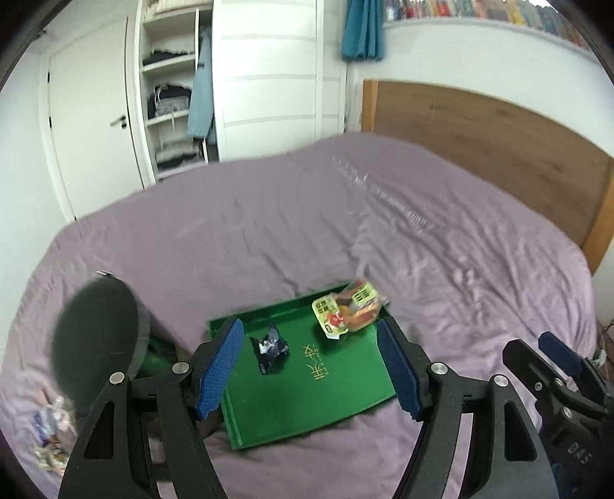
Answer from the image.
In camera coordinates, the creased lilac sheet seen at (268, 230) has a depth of 59 cm.
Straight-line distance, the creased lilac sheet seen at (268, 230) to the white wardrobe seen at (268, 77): 119 cm.
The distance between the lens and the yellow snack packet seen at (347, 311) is 37 cm.
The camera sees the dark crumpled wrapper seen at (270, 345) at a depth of 33 cm.
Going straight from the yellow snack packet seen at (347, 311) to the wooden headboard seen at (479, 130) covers 99 cm.
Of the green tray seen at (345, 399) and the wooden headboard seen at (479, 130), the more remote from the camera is the wooden headboard.
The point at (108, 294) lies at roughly 16 cm from the camera.
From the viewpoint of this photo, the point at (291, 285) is 46 cm away.
